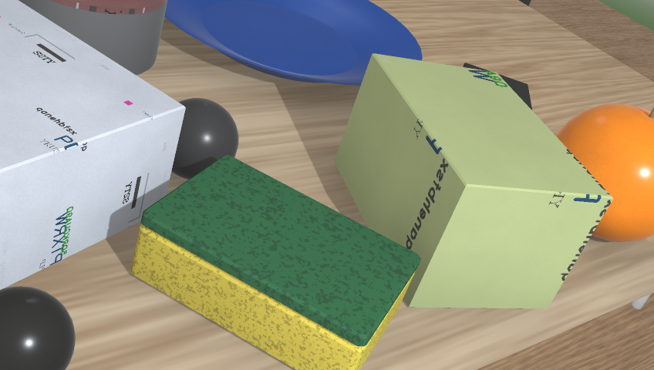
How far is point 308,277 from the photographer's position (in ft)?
0.974

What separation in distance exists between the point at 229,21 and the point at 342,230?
26.8 cm

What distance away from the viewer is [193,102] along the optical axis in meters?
0.367

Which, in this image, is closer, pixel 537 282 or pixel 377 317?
pixel 377 317

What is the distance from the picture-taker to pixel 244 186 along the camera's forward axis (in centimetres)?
33.5

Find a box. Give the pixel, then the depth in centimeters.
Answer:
[466,185], 31.6 centimeters

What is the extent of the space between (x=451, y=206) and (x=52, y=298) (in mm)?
160

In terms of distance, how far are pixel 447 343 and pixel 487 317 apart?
1.30 inches

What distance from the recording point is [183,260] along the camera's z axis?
300 millimetres

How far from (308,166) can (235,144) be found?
6.4 cm

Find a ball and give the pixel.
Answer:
(203, 136)

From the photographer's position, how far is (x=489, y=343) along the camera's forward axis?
34.8cm

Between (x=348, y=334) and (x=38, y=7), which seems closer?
(x=348, y=334)

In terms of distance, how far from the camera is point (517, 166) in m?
0.344

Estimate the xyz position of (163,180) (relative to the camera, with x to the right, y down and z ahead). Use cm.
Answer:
(-7.2, -0.2, 34.3)

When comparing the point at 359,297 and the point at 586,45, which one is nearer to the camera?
the point at 359,297

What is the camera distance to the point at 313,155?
0.439 metres

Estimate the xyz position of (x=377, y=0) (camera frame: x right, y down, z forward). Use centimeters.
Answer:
(4.6, -16.7, 70.6)

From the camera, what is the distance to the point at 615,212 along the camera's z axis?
41.8 centimetres
